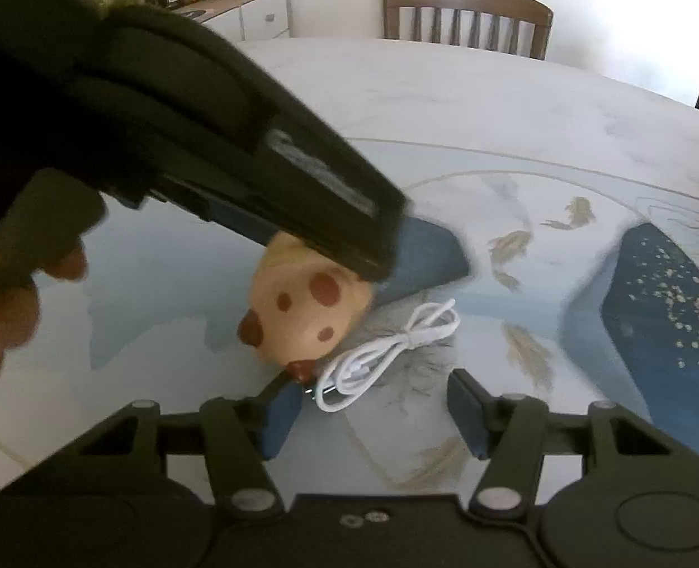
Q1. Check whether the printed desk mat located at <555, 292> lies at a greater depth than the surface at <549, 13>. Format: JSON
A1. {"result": false}

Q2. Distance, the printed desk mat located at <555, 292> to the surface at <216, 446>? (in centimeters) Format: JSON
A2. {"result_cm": 18.7}

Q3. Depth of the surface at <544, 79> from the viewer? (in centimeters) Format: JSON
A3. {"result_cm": 42.1}

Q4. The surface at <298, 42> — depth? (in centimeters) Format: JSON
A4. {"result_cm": 52.3}

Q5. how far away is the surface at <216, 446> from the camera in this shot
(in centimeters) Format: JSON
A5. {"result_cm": 7.3}

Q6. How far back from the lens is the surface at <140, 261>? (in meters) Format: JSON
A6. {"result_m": 0.234}

